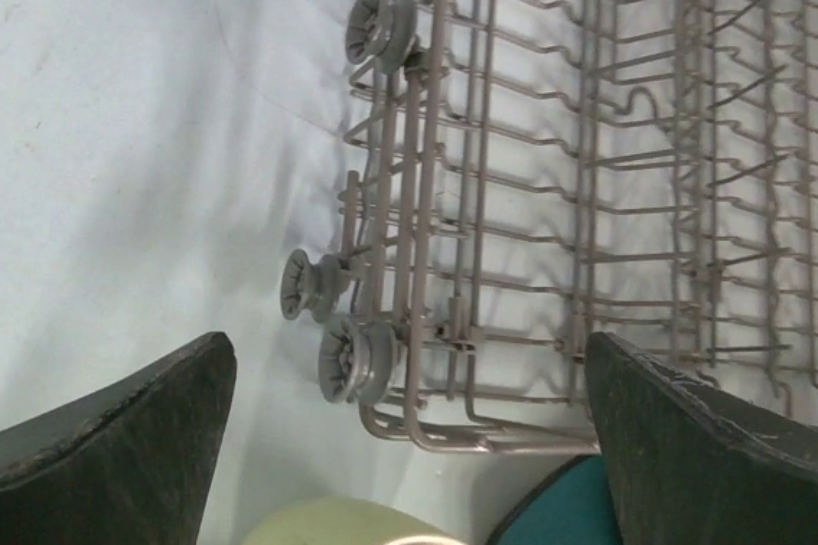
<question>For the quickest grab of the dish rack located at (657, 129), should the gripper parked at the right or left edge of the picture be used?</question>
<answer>right</answer>
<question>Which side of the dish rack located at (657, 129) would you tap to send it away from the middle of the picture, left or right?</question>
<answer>left</answer>
